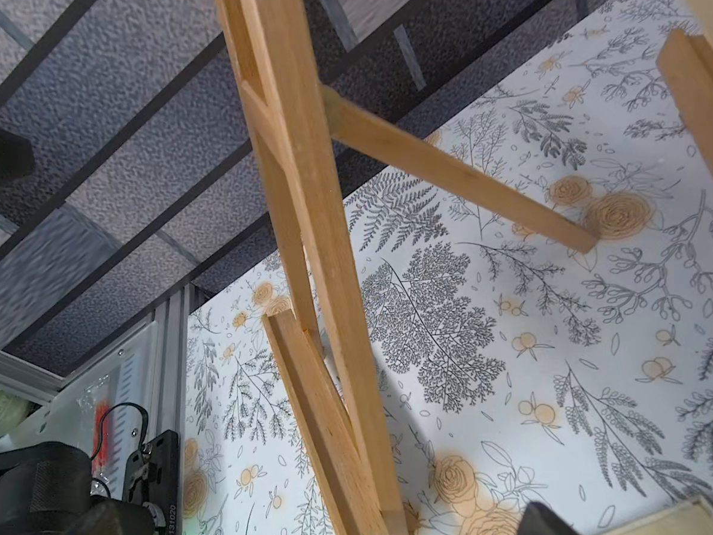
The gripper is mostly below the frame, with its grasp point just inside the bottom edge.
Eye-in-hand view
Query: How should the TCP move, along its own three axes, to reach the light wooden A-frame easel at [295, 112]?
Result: left 0.007 m, then up 0.080 m, then forward 0.073 m
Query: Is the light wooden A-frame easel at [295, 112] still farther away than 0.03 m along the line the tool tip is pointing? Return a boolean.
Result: true
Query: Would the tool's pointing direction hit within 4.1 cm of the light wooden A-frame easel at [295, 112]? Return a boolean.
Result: false
